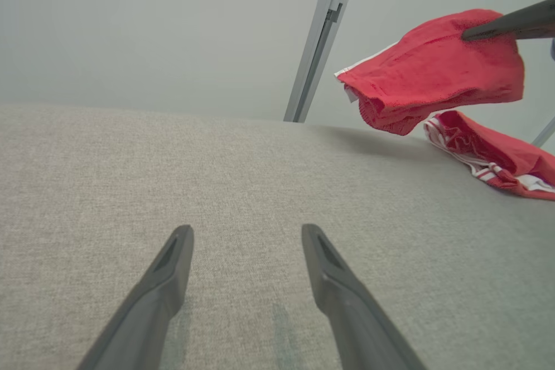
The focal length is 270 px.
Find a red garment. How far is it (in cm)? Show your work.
Location: (438, 73)
Opposite edges: (357, 96), (516, 47)
Span in pixels = sqrt((516 - 357)^2 + (96 - 47)^2) = 166 px
Actual span ≈ 15.0 cm
Distance from the camera = focal length * actual span / span in pixels = 270 * 15.0 / 166 = 24.4 cm
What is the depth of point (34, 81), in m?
0.505
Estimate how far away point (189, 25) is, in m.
0.516
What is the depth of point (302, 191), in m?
0.222
